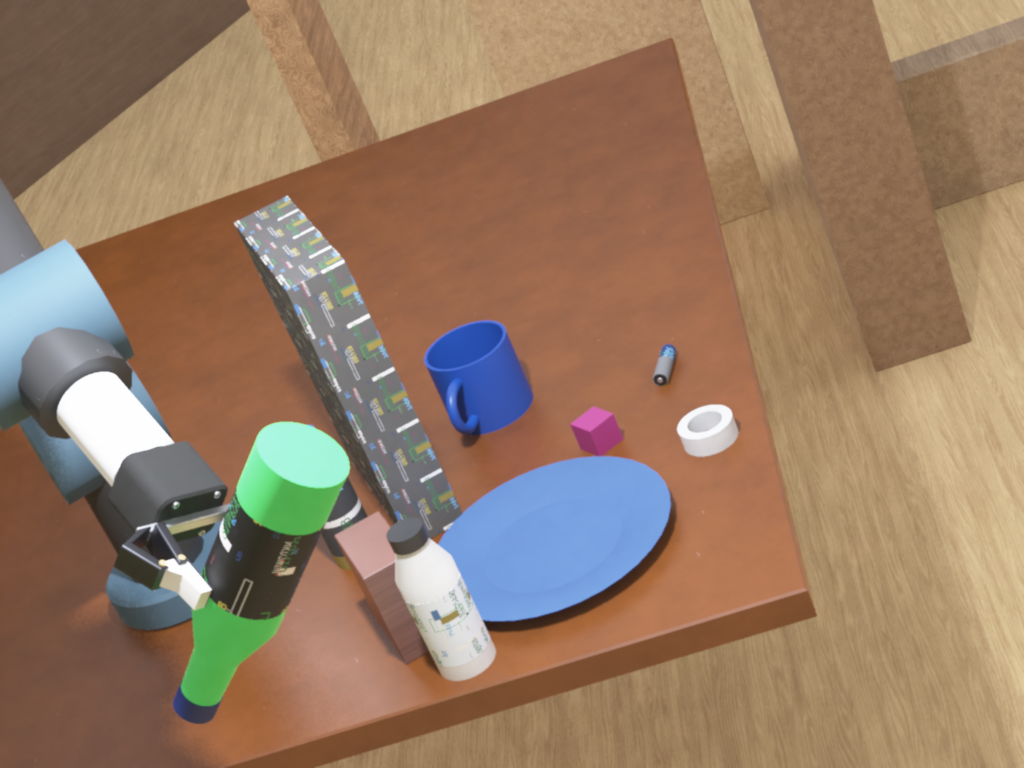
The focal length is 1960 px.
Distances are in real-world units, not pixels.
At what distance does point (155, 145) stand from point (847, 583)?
305.2 cm

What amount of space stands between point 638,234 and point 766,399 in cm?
105.0

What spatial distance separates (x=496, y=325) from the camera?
186.9 centimetres

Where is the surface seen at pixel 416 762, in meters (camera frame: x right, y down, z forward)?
(-0.129, 0.513, 2.650)

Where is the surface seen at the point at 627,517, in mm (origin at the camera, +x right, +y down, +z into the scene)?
(97, 112, 1643)

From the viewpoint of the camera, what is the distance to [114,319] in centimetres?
135.7

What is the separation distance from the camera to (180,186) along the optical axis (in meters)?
4.86

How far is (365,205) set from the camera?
2.43m

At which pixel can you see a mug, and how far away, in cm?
[479,377], 182.5 cm

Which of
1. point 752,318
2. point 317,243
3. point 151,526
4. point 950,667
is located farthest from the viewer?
point 752,318

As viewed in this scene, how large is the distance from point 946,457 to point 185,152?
9.159 ft

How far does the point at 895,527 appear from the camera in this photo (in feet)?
8.86

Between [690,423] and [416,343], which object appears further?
[416,343]

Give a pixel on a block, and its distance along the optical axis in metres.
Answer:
(596, 431), 1.739 metres

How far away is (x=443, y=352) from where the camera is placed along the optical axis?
6.195ft

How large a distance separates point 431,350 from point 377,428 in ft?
0.70

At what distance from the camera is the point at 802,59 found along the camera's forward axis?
2.77 metres

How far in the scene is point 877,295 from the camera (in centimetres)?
296.6

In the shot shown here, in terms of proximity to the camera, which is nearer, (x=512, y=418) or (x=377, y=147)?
(x=512, y=418)
